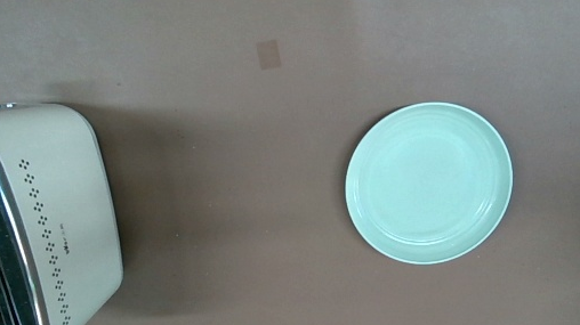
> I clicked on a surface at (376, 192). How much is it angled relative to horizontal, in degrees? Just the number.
4
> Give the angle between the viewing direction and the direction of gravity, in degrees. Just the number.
13
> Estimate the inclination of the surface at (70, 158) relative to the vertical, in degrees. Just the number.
2
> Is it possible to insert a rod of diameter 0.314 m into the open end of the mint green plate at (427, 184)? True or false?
false
